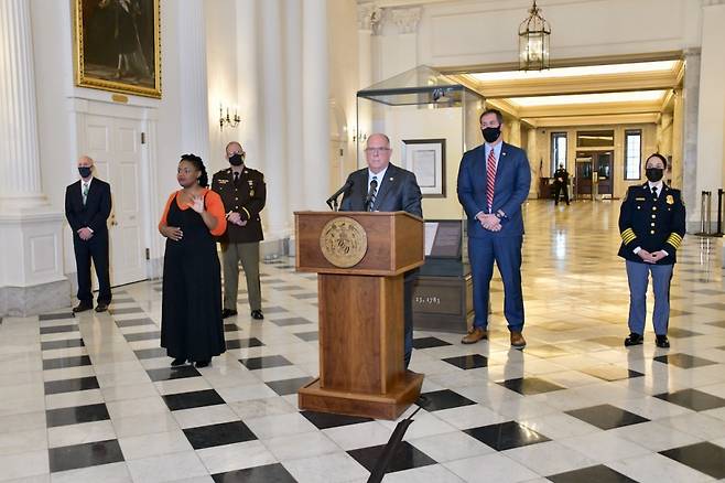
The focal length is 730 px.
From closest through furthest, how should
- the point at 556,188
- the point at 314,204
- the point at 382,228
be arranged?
1. the point at 382,228
2. the point at 314,204
3. the point at 556,188

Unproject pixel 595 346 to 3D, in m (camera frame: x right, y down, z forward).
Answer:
(1.88, 0.85, 5.88)

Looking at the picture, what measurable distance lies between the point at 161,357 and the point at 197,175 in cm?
151

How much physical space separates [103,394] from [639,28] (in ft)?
49.9

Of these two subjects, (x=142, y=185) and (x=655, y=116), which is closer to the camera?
(x=142, y=185)

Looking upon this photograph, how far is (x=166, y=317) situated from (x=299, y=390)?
4.81 ft

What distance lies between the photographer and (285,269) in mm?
11102

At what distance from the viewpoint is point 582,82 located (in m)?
21.6

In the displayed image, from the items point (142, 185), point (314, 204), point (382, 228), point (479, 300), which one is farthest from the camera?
point (314, 204)

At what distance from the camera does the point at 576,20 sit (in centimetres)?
1677

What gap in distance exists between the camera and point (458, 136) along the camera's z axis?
6582 mm

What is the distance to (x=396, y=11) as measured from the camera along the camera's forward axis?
18.2 meters

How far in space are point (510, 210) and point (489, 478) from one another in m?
2.73

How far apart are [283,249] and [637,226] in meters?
8.15

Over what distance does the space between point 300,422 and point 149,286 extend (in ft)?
19.5

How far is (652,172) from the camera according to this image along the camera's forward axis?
5.50m

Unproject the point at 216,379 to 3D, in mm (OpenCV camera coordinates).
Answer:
(-1008, 955, 5023)

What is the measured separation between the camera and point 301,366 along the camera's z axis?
5.38 metres

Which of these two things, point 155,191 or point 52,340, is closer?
point 52,340

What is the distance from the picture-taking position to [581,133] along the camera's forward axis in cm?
3934

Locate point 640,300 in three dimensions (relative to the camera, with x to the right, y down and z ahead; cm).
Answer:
(220, 47, 575)

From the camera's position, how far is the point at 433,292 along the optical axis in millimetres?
6504

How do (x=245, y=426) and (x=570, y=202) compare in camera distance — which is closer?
(x=245, y=426)
